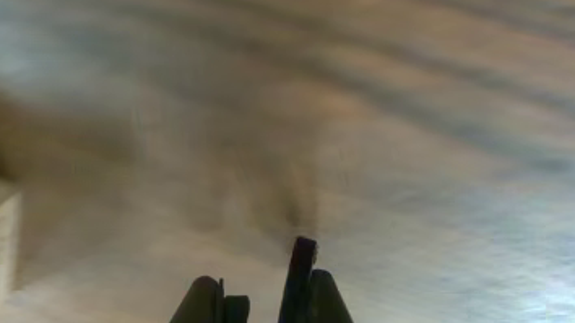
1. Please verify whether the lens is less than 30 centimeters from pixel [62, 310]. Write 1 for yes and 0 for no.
1
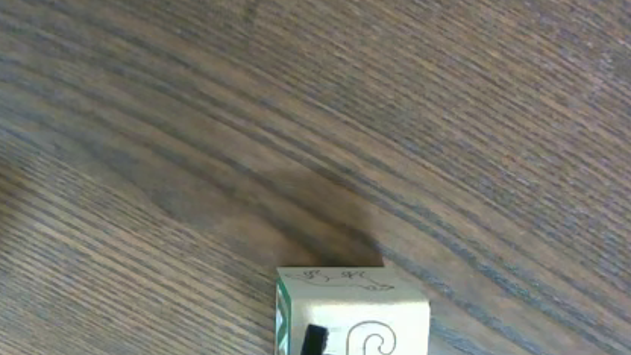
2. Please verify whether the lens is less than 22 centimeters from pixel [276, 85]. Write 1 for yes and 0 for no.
1
